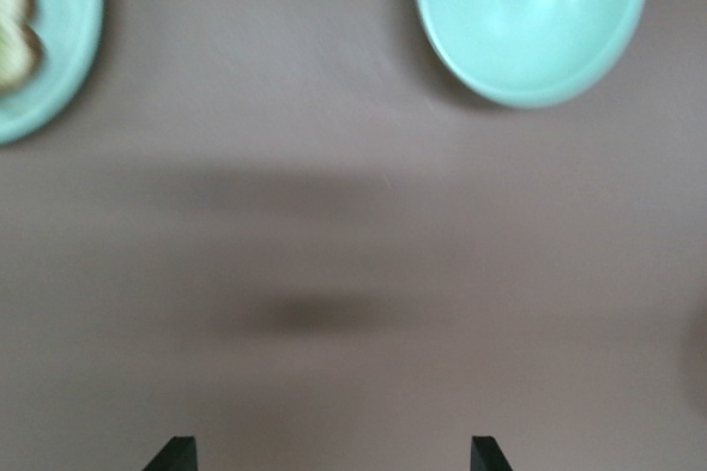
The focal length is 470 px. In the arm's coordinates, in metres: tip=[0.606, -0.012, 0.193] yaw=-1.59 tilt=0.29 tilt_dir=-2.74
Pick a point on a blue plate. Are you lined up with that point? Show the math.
Blue plate: pixel (66, 23)
Going straight down, the gripper lands at: (318, 264)
Gap right in the picture ≈ -0.141 m
Gap up in the picture ≈ 0.162 m
Picture right, in the arm's axes = (cos(yaw), sin(yaw)) = (cos(-1.59), sin(-1.59)) = (-0.019, -1.000)
Picture up, in the arm's axes = (-sin(yaw), cos(yaw)) = (1.000, -0.019)
Move = gap right · picture right + gap up · picture up = -0.141 · (-0.019, -1.000) + 0.162 · (1.000, -0.019) = (0.165, 0.138) m
Target = tip + move = (0.606, -0.012) + (0.165, 0.138) = (0.771, 0.126) m
Length of the move = √(0.165² + 0.138²) = 0.215 m
Lined up (within 0.02 m)? 0.215 ≥ 0.02, so no
